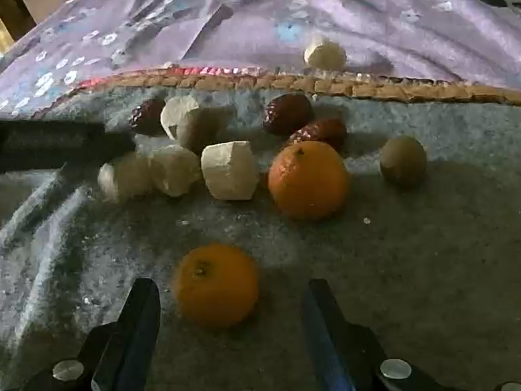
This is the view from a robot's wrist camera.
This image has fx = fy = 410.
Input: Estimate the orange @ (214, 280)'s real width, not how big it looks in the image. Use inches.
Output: 1.3 inches
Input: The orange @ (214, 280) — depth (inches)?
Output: 5.8 inches
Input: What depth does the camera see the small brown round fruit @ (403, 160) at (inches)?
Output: 6.6 inches
